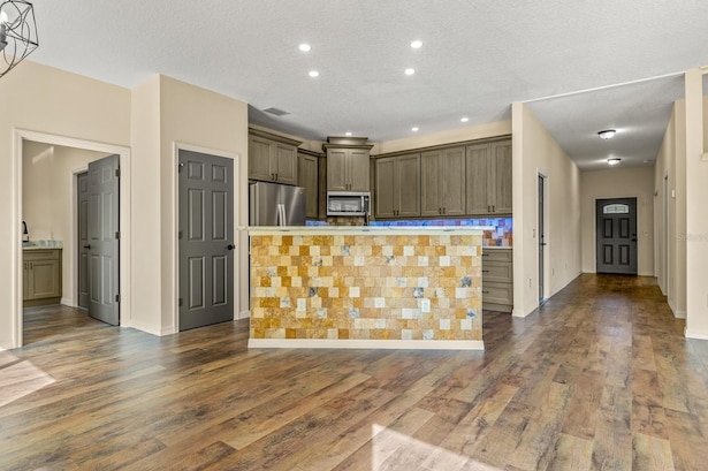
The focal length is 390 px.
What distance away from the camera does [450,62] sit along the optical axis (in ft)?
12.6

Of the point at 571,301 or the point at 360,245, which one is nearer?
the point at 360,245

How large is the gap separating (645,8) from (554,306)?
157 inches

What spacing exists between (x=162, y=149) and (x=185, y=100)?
24.8 inches

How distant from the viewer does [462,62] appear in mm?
3850

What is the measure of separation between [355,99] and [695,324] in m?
4.40

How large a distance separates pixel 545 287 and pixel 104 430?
627cm

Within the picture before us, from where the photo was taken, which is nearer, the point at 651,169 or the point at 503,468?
the point at 503,468

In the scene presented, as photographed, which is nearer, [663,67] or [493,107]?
[663,67]

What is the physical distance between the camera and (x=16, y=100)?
365 cm

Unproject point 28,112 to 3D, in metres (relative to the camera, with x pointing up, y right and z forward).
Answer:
(1.17, -3.11, 3.72)

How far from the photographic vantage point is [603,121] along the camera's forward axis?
5807 mm

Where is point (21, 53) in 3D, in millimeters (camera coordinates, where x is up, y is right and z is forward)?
(1699, -3109, 3650)

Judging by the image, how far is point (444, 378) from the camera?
2.87m

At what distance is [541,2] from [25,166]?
710 cm

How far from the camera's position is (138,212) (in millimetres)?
4403

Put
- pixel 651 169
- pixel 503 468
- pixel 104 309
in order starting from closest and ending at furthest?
pixel 503 468 < pixel 104 309 < pixel 651 169

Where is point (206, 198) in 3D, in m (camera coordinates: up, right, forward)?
(0.43, -1.71, 4.55)

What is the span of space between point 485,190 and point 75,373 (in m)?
5.32

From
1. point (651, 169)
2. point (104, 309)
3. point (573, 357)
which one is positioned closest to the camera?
point (573, 357)

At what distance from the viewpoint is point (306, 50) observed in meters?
3.57

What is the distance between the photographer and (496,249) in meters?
5.46

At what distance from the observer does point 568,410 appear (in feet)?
7.72
